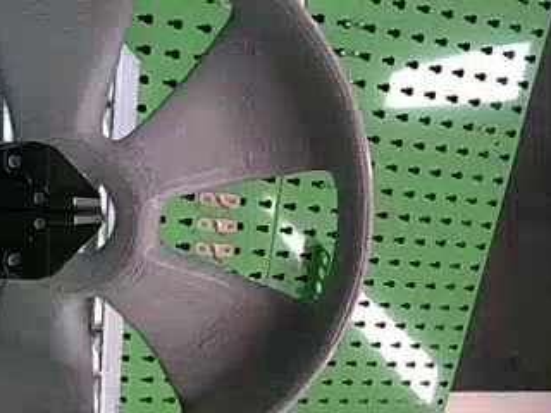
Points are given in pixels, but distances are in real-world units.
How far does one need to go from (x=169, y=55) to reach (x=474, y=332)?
99.7 centimetres

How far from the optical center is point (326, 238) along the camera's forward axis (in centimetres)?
77.5

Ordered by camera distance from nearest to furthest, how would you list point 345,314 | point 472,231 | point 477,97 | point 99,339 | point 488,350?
point 345,314, point 99,339, point 477,97, point 472,231, point 488,350

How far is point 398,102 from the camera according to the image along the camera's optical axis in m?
0.743

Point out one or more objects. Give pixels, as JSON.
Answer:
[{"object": "hub", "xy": [130, 214]}]

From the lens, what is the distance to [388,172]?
2.529 ft

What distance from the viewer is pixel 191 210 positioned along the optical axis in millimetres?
701

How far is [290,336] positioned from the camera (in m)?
0.181

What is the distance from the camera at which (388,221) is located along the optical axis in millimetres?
794

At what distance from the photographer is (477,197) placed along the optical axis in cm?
82.6

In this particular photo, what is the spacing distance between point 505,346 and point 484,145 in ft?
1.932

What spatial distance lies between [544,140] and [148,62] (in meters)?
0.894

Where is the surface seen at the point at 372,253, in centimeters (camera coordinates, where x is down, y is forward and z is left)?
(10.0, 80.4, -20.5)

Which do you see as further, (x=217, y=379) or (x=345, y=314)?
(x=345, y=314)

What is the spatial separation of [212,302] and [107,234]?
1.358ft

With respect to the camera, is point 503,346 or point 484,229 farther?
point 503,346

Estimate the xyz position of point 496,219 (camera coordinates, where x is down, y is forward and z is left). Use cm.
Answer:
(3.1, 93.4, -53.3)

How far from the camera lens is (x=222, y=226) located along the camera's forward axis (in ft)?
2.365
